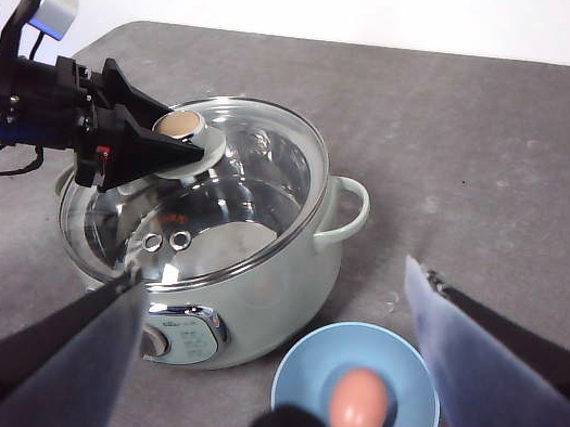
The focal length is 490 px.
What side-to-side motion aligns the claw with the egg at [358, 406]? [inches] Reply in plain English. -> Maybe 2 in right.
From the wrist camera's point of view, how high or low is the egg at [358, 406] relative to the gripper's aim? [inches] Reply in plain English. -> A correction of 8 in down.
In the approach direction, what's the distance between the fingertips and the egg at [358, 406]? [inches] Reply in plain English. -> 6 in in the pointing direction.
